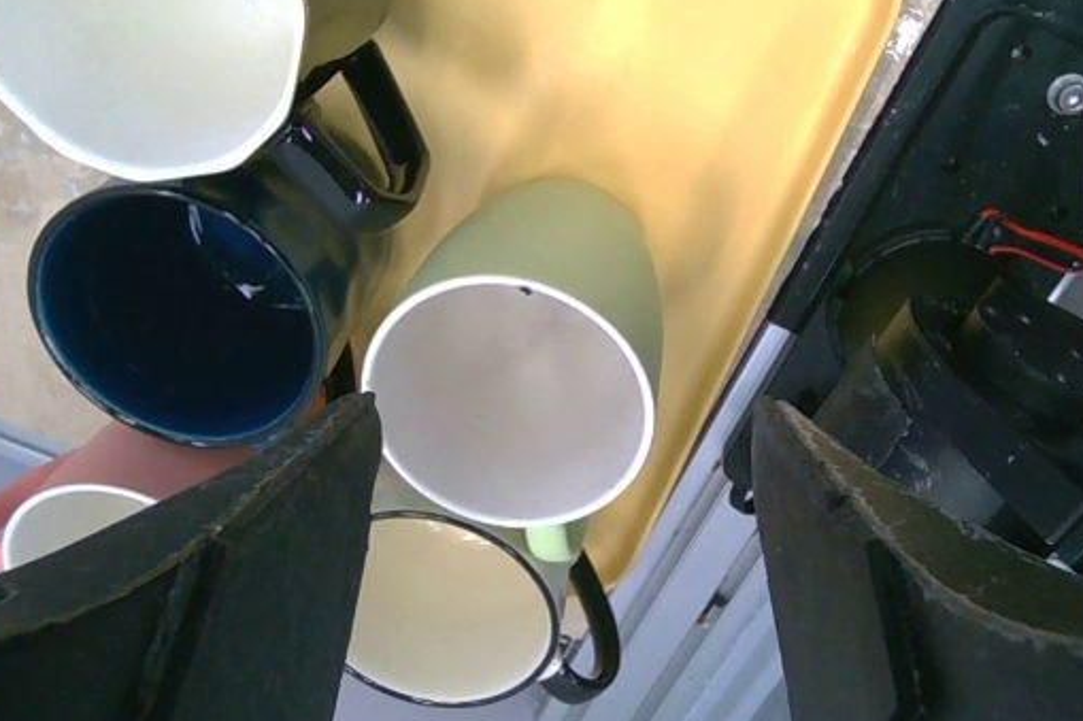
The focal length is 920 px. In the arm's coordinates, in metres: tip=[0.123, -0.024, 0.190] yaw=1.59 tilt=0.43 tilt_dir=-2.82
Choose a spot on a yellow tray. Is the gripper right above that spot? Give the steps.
Yellow tray: pixel (647, 5)
Spot straight below the gripper: (659, 119)
Error right in the image ≈ -0.005 m
Error up in the image ≈ 0.038 m
Image right, in the arm's axes = (cos(yaw), sin(yaw)) = (cos(1.59), sin(1.59)) = (-0.019, 1.000)
Image up, in the arm's axes = (-sin(yaw), cos(yaw)) = (-1.000, -0.019)
Move = error right * image right + error up * image up = -0.005 * (-0.019, 1.000) + 0.038 * (-1.000, -0.019) = (-0.038, -0.006) m
Goal = tip + move = (0.123, -0.024) + (-0.038, -0.006) = (0.085, -0.030) m
Length of the move = sqrt((-0.038)^2 + (-0.006)^2) = 0.038 m
Lined up (within 0.02 m)? 0.038 >= 0.02, so no
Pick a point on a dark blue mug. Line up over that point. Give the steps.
Dark blue mug: pixel (203, 273)
Spot straight below the gripper: (659, 119)
Error right in the image ≈ -0.163 m
Error up in the image ≈ -0.057 m
Image right, in the arm's axes = (cos(yaw), sin(yaw)) = (cos(1.59), sin(1.59)) = (-0.019, 1.000)
Image up, in the arm's axes = (-sin(yaw), cos(yaw)) = (-1.000, -0.019)
Move = error right * image right + error up * image up = -0.163 * (-0.019, 1.000) + (-0.057) * (-1.000, -0.019) = (0.060, -0.162) m
Goal = tip + move = (0.123, -0.024) + (0.060, -0.162) = (0.183, -0.186) m
Length of the move = sqrt(0.060^2 + (-0.162)^2) = 0.173 m
Lined up already (within 0.02 m)? 0.173 >= 0.02, so no
